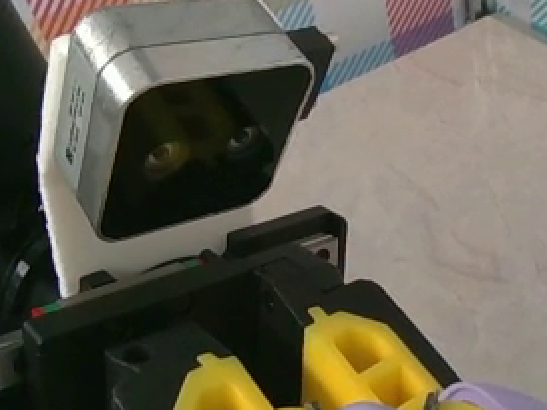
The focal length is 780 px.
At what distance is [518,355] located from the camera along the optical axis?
510 mm

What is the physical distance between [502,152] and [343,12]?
10.66 inches

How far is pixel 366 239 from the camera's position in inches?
24.68

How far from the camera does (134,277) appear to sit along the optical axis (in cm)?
18.1

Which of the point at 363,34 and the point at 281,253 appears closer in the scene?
the point at 281,253

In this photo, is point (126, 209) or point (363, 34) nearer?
point (126, 209)

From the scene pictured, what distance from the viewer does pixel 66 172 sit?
156 millimetres

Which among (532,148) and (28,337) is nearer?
(28,337)

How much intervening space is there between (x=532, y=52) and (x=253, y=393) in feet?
2.308

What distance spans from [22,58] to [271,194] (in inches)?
19.25

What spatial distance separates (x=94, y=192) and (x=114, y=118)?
19 millimetres

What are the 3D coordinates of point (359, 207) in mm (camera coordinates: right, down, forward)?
(73, 2, 659)

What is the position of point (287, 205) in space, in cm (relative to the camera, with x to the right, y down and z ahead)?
(1.3, 0.0, 68.9)

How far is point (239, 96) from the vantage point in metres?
0.143

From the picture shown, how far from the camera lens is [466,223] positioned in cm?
61.2

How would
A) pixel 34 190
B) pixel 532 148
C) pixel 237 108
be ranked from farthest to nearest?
1. pixel 532 148
2. pixel 34 190
3. pixel 237 108

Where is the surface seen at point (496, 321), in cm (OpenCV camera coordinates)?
(15.5, 8.1, 53.4)

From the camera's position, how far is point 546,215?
596 millimetres

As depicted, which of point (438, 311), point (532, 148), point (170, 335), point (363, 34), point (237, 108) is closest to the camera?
point (237, 108)

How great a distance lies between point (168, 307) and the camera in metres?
0.173

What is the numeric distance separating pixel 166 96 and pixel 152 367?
56mm

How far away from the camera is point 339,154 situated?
72.2 centimetres

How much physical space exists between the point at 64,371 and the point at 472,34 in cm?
74.2
